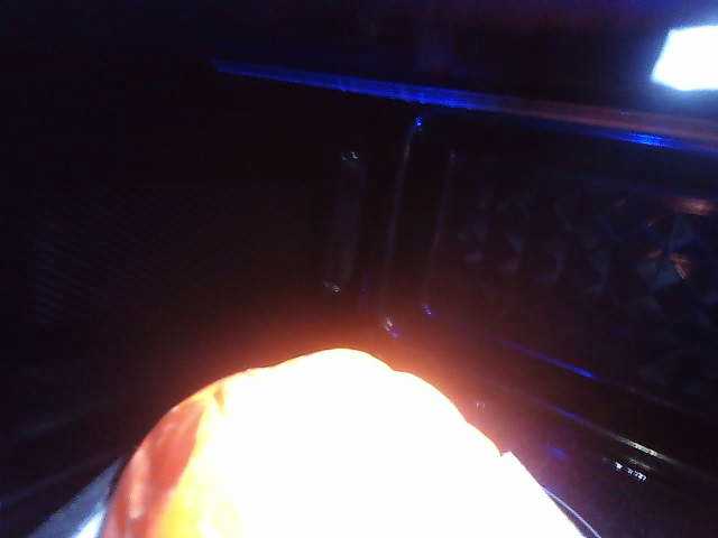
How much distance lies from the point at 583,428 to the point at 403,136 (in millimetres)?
233

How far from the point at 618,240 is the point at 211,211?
0.25 m

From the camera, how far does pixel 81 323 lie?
9.01 inches

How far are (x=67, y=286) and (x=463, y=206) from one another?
26.3cm

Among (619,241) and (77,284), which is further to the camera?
(619,241)

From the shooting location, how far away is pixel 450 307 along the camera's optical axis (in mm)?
402

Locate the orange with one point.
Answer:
(338, 450)

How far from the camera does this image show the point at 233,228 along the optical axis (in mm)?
289

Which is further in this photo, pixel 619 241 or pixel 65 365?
pixel 619 241

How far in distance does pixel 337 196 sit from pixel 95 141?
17.7 cm

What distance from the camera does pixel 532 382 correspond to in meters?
0.35

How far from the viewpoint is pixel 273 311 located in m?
0.34

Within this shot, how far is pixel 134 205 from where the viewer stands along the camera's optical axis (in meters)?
0.23

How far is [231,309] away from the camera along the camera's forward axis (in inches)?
12.03

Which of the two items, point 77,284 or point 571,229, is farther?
point 571,229

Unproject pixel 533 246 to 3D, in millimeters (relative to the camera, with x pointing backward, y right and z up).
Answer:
(-358, 118, 15)

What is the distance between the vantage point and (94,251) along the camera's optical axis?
225 millimetres

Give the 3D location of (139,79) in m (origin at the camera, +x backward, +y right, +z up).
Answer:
(-0.220, -0.097, 0.081)
